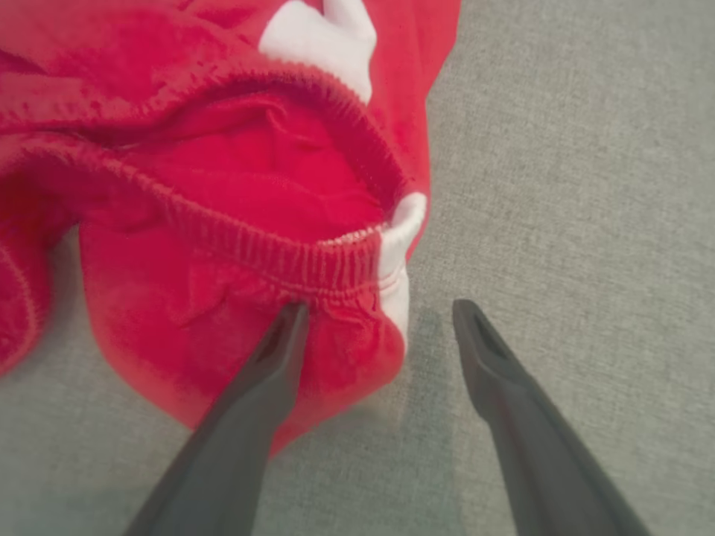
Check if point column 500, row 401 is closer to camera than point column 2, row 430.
yes
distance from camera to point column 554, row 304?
4.7 inches
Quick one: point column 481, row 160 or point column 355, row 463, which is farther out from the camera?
point column 481, row 160
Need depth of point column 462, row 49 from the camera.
5.6 inches
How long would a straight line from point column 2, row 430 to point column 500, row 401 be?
5.3 inches
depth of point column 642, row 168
5.4 inches
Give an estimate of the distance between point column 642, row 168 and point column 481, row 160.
2.7 inches
